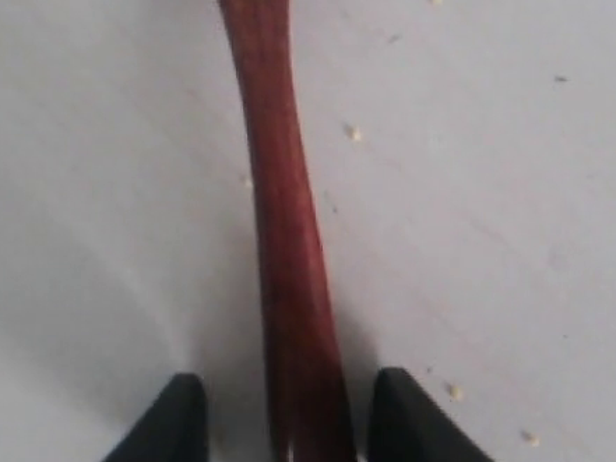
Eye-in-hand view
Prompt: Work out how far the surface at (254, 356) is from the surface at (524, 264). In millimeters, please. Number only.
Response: 50

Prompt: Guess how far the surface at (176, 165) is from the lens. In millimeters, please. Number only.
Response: 119

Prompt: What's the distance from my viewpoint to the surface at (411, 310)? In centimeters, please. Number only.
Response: 12.3

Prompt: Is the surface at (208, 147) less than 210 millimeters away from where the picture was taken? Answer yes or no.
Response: Yes

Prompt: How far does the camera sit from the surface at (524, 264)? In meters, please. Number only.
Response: 0.122

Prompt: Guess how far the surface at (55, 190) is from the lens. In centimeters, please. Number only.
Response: 11.9

